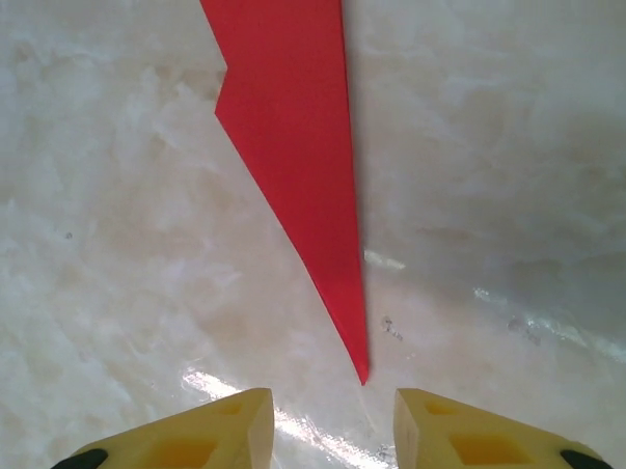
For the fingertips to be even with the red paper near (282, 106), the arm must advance 13.3 cm.
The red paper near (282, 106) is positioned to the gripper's left.
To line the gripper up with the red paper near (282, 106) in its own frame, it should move 2.3 cm left and 5.2 cm up.
